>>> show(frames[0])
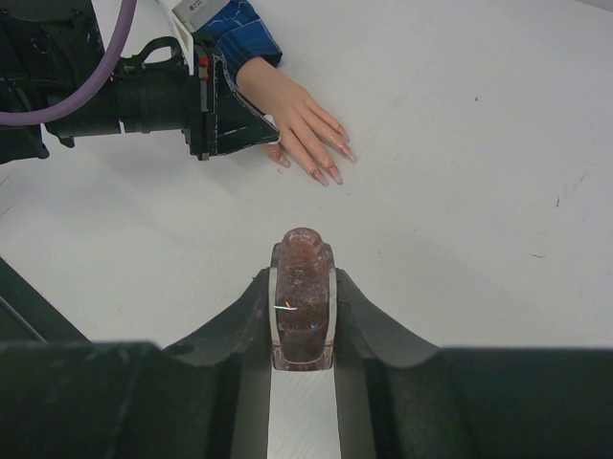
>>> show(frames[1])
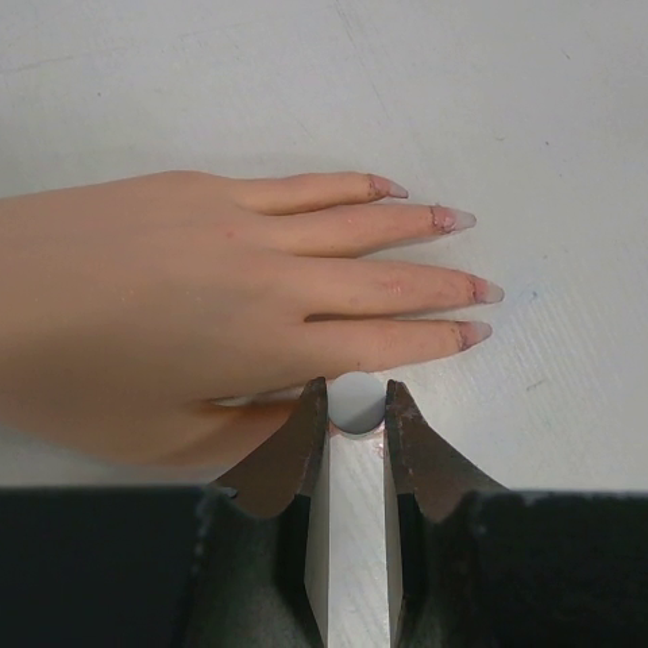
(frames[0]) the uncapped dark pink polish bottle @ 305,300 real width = 16 millimetres.
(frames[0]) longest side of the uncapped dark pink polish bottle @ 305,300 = 47 millimetres.
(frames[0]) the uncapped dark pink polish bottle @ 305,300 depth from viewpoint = 111 millimetres.
